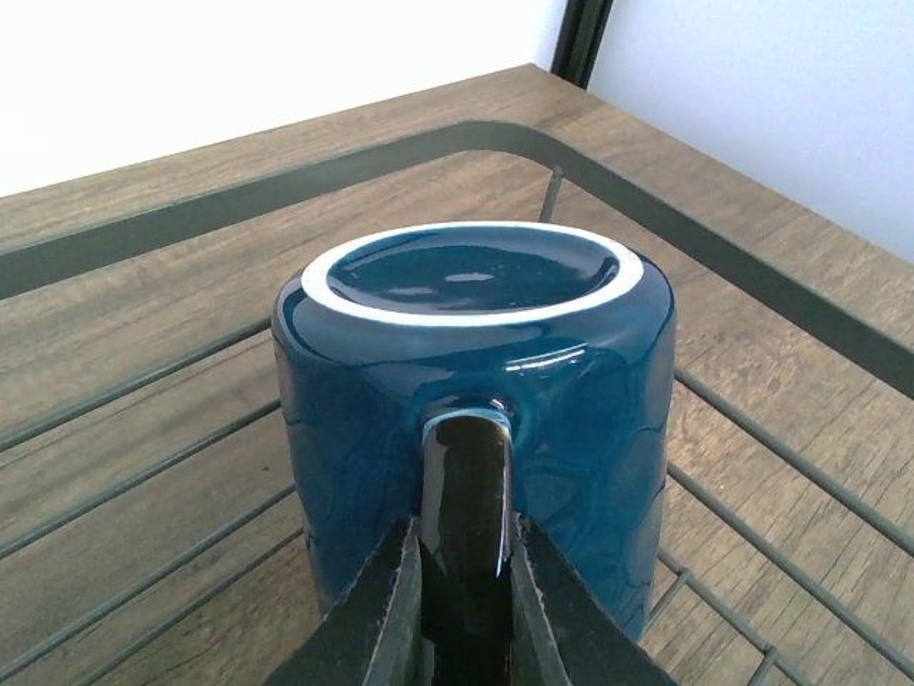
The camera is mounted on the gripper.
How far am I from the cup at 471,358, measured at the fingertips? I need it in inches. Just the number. 1.3
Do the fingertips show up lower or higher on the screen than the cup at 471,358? lower
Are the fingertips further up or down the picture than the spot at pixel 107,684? up
